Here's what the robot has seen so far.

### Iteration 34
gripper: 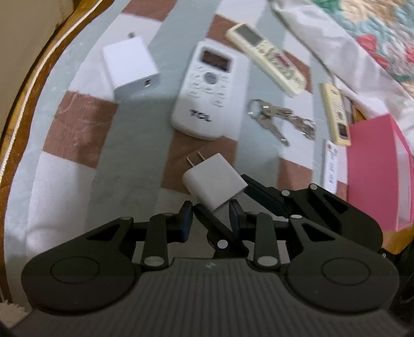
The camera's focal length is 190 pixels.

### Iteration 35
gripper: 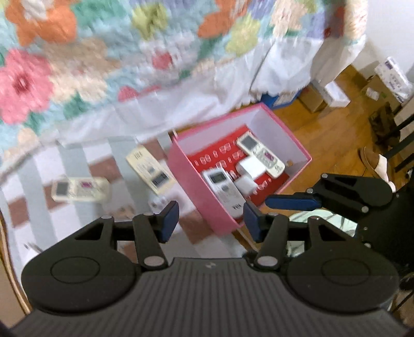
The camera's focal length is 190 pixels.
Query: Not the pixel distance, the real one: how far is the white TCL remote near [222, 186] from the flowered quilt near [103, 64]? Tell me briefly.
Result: Best guess: 34.6 cm.
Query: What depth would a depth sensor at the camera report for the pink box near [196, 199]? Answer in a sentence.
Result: The depth is 39.3 cm.
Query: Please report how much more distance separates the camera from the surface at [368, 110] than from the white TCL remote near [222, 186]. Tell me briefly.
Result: 72.6 cm.
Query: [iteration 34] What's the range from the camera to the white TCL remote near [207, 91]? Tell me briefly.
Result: About 19.4 cm from the camera.
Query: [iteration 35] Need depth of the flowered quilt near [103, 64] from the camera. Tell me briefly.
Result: Close to 28.7 cm.
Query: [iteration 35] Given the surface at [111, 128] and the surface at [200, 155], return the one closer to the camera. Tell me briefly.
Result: the surface at [111, 128]
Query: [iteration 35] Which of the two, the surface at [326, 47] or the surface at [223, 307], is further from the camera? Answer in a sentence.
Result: The surface at [326, 47] sits farther back.
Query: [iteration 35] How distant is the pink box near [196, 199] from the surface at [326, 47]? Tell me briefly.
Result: approx 64.2 cm
